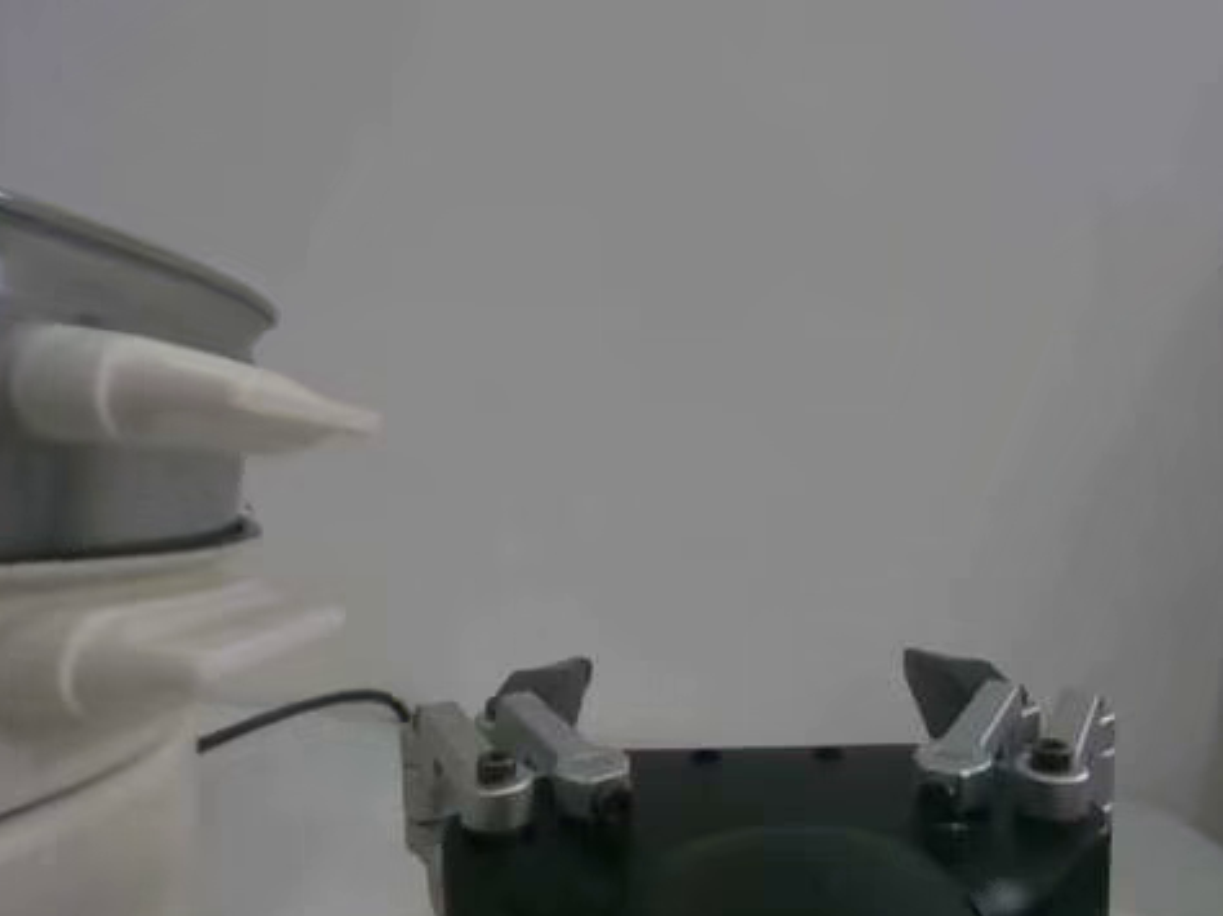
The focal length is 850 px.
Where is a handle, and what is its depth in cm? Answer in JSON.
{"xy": [112, 388], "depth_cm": 17.3}
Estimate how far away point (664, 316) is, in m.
0.56
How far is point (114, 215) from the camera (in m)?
0.54
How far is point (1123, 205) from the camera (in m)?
0.59
